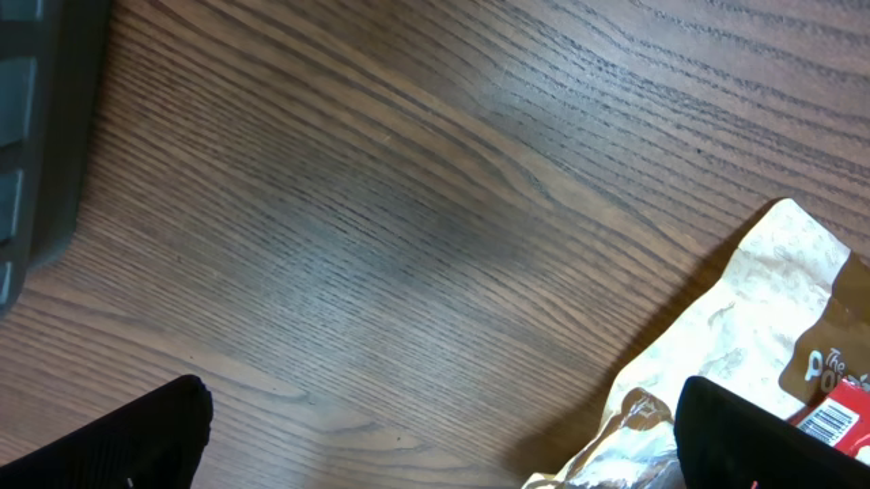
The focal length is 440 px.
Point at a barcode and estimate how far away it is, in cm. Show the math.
Pixel: (832, 420)
Edges: (815, 410), (843, 435)
Apparent size = √((843 − 815)² + (435 − 410)²) = 38 px
Actual size ≈ 1.6 cm
Distance = focal length × actual size ÷ apparent size = 440 × 1.6 ÷ 38 = 18.5 cm
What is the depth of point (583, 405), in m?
0.228
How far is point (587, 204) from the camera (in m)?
0.185
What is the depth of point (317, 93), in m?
0.172
